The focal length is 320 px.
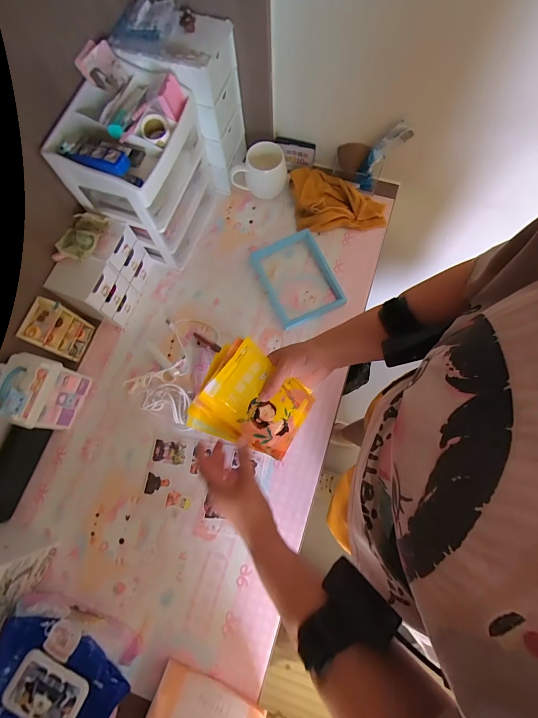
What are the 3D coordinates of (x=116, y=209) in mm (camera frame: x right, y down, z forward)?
(-271, -267, 573)

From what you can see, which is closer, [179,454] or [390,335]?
[390,335]

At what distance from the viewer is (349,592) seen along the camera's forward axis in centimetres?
30.6

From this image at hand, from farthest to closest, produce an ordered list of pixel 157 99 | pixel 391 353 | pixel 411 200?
pixel 411 200, pixel 157 99, pixel 391 353

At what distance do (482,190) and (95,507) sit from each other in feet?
3.494

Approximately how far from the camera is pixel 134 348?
647 millimetres

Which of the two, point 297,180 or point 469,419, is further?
point 297,180

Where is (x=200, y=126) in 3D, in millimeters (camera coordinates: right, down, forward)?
(-128, -439, 606)

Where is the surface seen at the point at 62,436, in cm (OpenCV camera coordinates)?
(-38.3, 14.3, 59.7)

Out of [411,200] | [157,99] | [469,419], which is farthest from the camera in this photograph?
[411,200]

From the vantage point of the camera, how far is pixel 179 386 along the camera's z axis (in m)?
0.599

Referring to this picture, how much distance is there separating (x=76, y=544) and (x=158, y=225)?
1.854ft

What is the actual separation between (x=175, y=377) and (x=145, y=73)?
51.6cm

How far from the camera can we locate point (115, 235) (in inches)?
22.71

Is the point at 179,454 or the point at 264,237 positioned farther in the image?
the point at 264,237

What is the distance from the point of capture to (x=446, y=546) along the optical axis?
183 millimetres

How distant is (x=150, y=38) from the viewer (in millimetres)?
524

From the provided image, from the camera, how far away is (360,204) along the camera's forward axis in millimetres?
678

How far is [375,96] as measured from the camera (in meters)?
0.639

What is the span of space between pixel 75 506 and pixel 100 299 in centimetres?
36.7

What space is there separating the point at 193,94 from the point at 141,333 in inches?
17.19

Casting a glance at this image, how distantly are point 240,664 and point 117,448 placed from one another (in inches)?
15.59

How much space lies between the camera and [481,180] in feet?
2.428
